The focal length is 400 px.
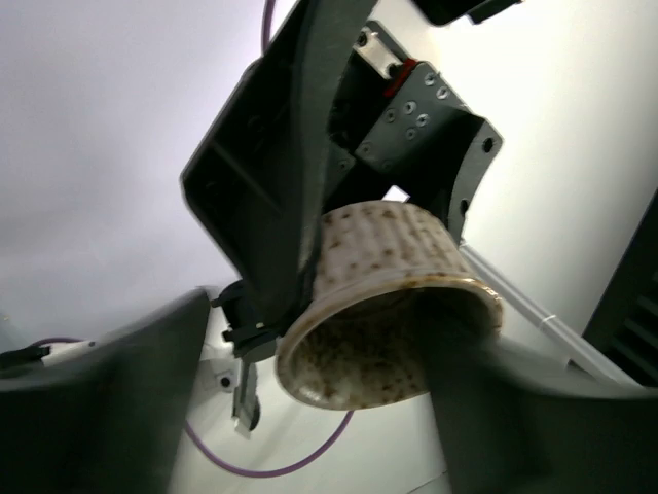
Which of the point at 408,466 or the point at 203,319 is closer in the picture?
the point at 203,319

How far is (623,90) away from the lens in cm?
103.7

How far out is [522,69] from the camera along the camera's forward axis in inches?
34.80

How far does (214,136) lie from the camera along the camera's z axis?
147mm

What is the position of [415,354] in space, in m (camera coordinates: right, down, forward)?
(0.033, 0.039, 0.148)

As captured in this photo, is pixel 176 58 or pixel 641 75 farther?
pixel 641 75

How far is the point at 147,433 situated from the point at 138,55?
1.947 ft

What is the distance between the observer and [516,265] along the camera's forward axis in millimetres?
1360

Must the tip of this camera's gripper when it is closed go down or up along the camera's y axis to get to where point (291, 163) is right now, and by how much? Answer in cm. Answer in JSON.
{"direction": "up", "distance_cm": 4.6}

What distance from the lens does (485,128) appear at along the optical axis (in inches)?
7.18

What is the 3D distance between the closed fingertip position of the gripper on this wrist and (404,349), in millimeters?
40

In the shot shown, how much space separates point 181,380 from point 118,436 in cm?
3.3

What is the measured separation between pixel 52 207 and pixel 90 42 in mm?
256

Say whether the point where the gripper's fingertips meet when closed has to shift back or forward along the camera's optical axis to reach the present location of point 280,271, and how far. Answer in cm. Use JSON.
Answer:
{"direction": "back", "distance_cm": 3.3}

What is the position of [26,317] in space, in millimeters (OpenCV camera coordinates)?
(-535, 120, 706)

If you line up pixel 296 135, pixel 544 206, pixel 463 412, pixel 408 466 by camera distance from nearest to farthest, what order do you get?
pixel 463 412 < pixel 296 135 < pixel 544 206 < pixel 408 466

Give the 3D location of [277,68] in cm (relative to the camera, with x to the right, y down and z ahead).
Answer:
(-1.8, -6.5, 14.3)

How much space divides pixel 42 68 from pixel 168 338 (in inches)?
23.07

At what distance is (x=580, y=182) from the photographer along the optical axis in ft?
4.00

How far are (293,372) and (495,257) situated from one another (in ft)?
4.21

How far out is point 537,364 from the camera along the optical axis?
82 millimetres

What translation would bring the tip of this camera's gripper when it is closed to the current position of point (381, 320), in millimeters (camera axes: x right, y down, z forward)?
(27, 10, 7)

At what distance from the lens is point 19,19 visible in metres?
0.48

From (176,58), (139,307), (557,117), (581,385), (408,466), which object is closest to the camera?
(581,385)

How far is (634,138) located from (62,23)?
1416mm

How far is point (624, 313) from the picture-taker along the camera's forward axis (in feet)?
6.12

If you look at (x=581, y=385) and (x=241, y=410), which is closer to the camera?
(x=581, y=385)
